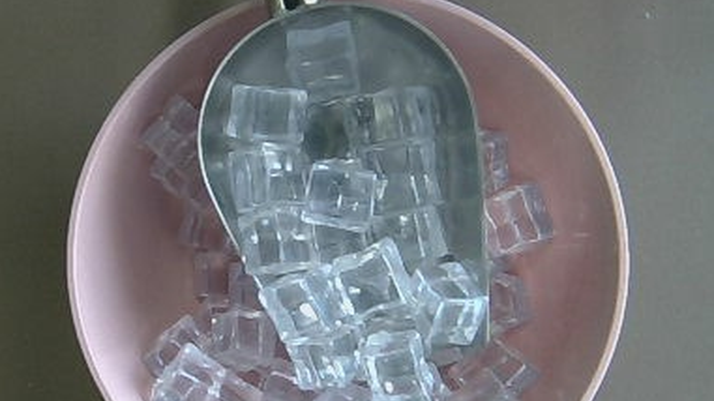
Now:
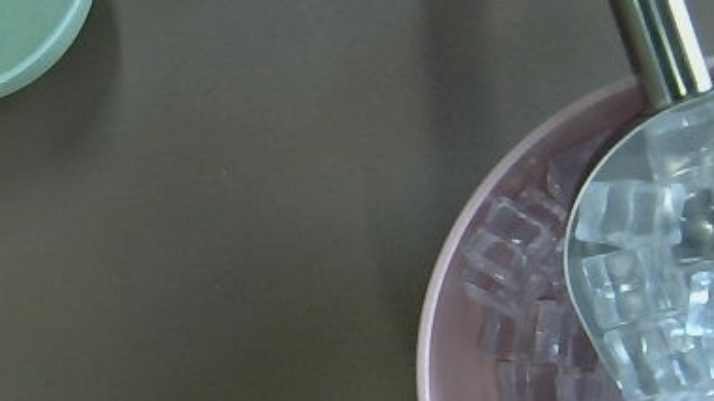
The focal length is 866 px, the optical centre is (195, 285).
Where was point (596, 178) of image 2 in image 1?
[235, 81]
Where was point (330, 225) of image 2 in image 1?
[74, 122]
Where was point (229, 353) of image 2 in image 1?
out of view
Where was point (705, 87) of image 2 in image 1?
[312, 4]
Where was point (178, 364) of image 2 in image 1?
out of view
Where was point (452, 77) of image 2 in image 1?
out of view
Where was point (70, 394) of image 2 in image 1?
out of view
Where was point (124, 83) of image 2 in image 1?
out of view
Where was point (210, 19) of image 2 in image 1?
out of view
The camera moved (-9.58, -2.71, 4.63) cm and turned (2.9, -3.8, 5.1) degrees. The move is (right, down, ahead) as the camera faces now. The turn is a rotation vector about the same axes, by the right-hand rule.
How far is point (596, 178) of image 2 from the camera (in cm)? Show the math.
Match in image 1: (235, 81)
Lens distortion: small
With the camera's turn undone = (235, 81) rotated by (-2.9, 3.8, -5.1) degrees = (276, 121)
Parallax in x = 276 − 596 = -320 px
Pixels from centre = 276 − 195 = 81 px
Depth = (focal length × move right − pixels from centre × move ahead) / parallax = (866 × (-9.58) − 81 × 4.63) / (-320) = (-8296.28 − 375.03) / (-320) = -8671.31 / (-320) = 27.1 cm
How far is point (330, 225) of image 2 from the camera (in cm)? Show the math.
Match in image 1: (74, 122)
Lens distortion: small
With the camera's turn undone = (74, 122) rotated by (-2.9, 3.8, -5.1) degrees = (121, 177)
Parallax in x = 121 − 330 = -209 px
Pixels from centre = 121 − 195 = -74 px
Depth = (focal length × move right − pixels from centre × move ahead) / parallax = (866 × (-9.58) − (-74) × 4.63) / (-209) = (-8296.28 − (-342.62)) / (-209) = -7953.66 / (-209) = 38.1 cm
